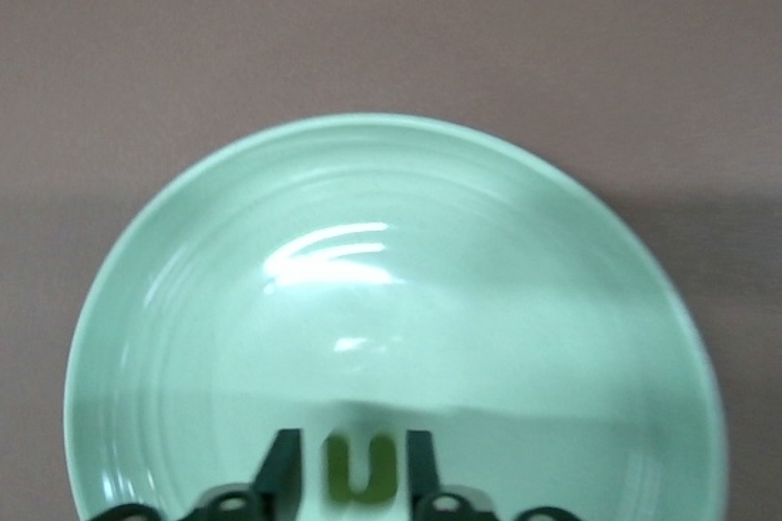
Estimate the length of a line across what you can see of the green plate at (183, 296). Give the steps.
Physical size ≈ 19.1 cm
Edge pixels: (69, 362), (708, 362)
Apparent size = 708 − 69 = 639 px
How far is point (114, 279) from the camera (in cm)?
17.6
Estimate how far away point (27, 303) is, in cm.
21.1
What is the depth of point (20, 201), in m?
0.209
